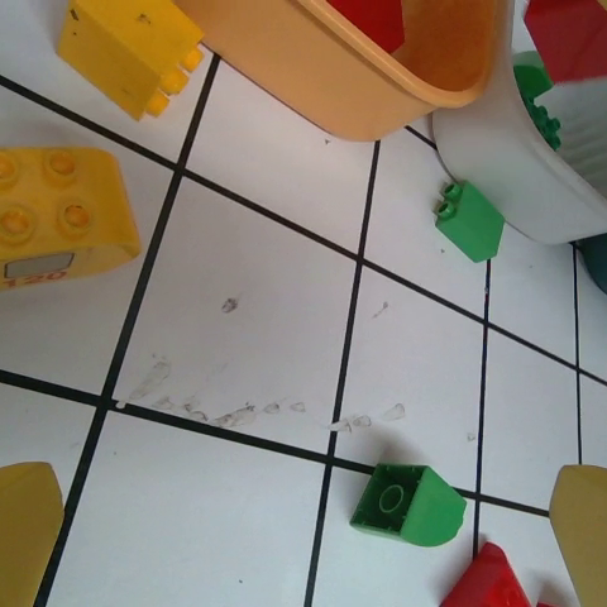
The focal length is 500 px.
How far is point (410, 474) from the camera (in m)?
0.216
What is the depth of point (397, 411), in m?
0.248
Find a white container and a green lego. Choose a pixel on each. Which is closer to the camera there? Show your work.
White container: at (606, 146), depth ≈ 36.9 cm
Green lego: at (406, 505), depth ≈ 20.8 cm
Depths: 20.8 < 36.9
Closer to the camera: green lego
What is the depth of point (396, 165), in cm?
28.8
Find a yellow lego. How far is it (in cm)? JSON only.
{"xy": [130, 47], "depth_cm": 17.6}
